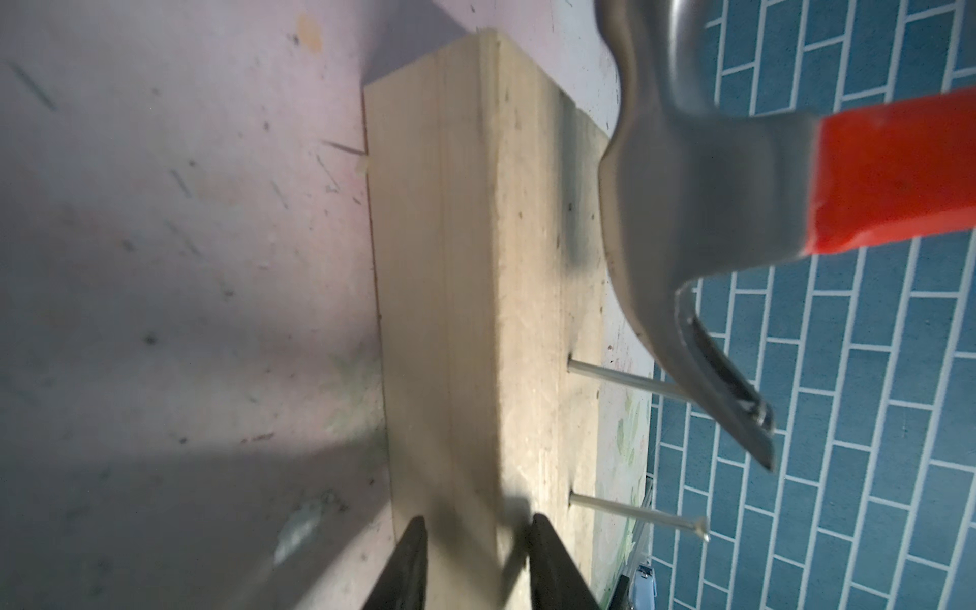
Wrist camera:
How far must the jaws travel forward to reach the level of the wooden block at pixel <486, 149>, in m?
Approx. 0.014 meters

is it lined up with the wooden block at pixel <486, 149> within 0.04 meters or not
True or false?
False

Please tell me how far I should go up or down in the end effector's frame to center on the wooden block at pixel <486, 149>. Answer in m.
Up by 0.087 meters

